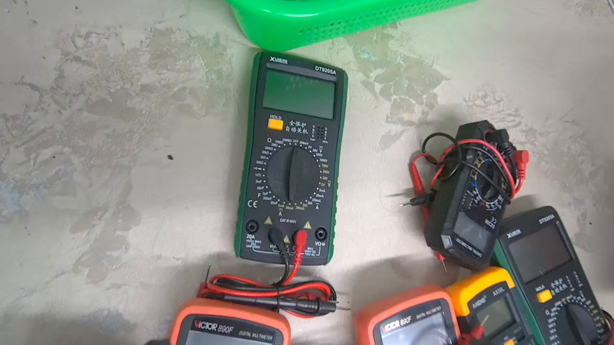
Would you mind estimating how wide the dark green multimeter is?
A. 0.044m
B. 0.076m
B
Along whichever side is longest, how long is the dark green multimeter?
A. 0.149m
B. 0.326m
A
